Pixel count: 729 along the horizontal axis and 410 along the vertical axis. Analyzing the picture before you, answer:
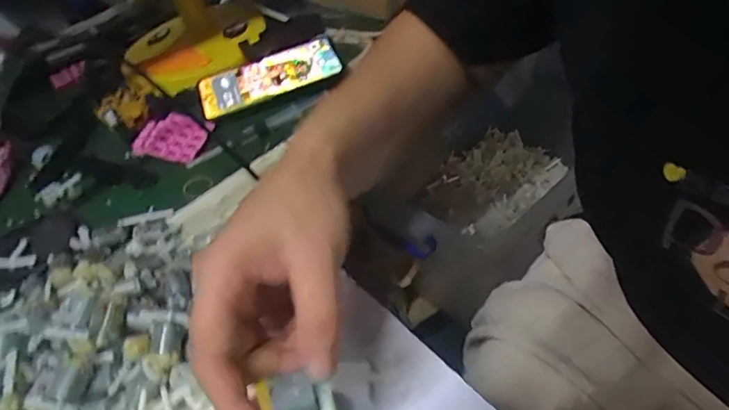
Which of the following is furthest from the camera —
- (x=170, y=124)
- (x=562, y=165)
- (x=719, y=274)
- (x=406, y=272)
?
(x=562, y=165)

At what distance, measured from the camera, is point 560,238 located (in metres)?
0.440

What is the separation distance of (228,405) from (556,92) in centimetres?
109.7

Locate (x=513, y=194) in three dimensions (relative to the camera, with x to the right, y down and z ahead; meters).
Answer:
(0.309, -0.022, 1.046)

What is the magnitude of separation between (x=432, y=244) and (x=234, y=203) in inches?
15.50

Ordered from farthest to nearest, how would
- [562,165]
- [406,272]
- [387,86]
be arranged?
[562,165]
[406,272]
[387,86]

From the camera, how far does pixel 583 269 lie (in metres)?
0.399

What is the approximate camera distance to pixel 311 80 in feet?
1.867

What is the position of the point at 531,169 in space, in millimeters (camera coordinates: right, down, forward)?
(365, -77, 1099)

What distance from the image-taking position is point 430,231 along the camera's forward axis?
2.518ft

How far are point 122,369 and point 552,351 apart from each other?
0.307m

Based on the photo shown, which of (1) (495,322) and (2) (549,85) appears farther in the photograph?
(2) (549,85)

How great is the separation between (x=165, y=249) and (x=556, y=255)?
0.330 meters

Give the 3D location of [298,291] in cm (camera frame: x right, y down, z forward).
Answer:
(-3.0, 4.0, 23.4)

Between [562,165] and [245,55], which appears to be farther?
[562,165]

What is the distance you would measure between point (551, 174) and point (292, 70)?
2.294ft

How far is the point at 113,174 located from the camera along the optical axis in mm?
527

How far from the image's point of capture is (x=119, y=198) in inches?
19.84

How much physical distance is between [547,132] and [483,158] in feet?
0.527

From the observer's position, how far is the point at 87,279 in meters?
0.407

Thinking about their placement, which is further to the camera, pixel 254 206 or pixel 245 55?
pixel 245 55

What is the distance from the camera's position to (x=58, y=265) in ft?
1.367

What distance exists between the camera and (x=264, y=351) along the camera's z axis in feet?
0.816
